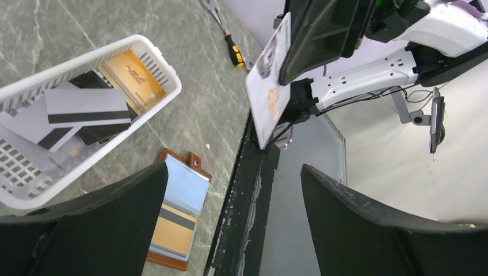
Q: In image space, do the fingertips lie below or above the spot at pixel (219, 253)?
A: above
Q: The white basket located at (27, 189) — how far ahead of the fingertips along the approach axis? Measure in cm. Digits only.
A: 3.8
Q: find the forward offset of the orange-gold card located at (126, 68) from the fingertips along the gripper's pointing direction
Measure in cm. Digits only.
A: 23.3
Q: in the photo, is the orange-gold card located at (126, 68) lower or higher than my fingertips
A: higher
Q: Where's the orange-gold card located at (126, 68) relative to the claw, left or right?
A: left
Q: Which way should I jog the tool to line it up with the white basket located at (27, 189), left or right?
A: left
